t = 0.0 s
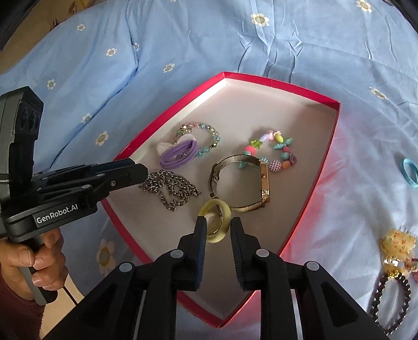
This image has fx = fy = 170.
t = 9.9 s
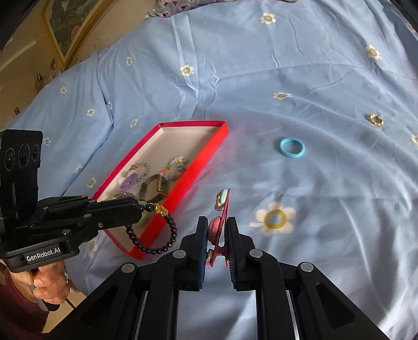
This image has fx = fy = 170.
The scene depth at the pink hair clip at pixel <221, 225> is 11.1 cm.
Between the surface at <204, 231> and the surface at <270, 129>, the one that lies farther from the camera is the surface at <270, 129>.
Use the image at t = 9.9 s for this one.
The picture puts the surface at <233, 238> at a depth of 9.3 cm.
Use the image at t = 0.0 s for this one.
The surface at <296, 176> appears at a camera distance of 15.0 cm.
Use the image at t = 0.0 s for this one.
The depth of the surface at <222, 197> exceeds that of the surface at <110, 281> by 10.5 cm.
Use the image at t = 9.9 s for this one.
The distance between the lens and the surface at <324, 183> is 16.8 cm.
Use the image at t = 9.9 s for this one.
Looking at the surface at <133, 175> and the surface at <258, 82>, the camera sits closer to the surface at <133, 175>.
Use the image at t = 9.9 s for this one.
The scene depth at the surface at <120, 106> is 71.5 cm.
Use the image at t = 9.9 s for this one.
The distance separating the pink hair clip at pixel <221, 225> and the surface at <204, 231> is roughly 1.5 cm.
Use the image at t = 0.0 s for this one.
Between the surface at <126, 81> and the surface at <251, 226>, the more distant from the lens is the surface at <126, 81>.
